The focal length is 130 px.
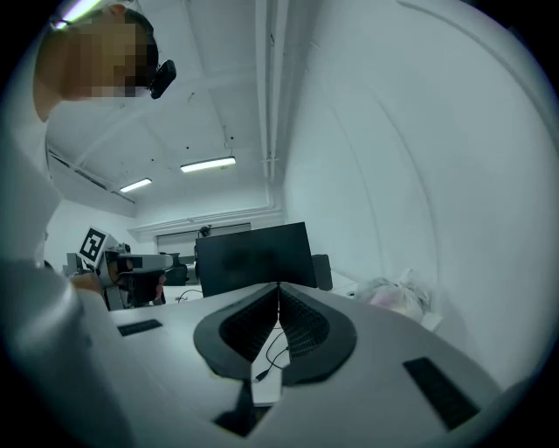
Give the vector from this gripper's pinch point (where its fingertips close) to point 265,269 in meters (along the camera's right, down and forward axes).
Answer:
(-0.064, 0.194, 0.549)

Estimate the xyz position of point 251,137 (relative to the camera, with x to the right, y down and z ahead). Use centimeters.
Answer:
(-59.2, -184.2, 260.5)

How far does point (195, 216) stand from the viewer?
3374 mm

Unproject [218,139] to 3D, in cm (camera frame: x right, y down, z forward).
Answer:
(-130.6, -177.7, 246.2)

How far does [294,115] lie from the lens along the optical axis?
5.313 ft

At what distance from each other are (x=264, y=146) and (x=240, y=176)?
1.772m

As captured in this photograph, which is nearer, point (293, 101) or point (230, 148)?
point (293, 101)

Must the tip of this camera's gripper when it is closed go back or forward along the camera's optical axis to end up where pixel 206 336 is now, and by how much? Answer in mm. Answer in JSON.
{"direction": "back", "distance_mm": 46}

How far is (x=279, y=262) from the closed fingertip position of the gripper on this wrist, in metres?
0.583

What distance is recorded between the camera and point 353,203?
0.813 metres

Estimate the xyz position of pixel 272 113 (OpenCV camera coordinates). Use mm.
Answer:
(-92, -1480, 1515)

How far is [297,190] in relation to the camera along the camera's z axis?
2266mm

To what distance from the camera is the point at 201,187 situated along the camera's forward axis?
3.624 metres

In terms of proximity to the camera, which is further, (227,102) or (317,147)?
(227,102)

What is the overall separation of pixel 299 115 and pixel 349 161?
1.221m

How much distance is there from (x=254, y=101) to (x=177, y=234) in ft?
14.586

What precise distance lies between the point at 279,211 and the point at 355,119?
335.2 centimetres

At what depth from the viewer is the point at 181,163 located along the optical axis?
2.799 m

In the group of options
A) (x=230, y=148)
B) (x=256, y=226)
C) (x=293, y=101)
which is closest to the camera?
(x=293, y=101)

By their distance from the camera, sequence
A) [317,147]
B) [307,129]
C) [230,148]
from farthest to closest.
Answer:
[230,148] > [307,129] > [317,147]

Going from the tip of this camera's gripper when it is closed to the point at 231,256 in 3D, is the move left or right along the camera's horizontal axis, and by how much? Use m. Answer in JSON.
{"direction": "left", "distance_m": 0.244}

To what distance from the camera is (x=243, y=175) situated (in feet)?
12.316

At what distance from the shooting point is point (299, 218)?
7.973ft

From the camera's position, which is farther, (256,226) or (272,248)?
(256,226)

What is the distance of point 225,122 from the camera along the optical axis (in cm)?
209.9

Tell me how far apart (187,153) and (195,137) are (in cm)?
56.3

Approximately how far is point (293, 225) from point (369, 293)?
1.561 ft
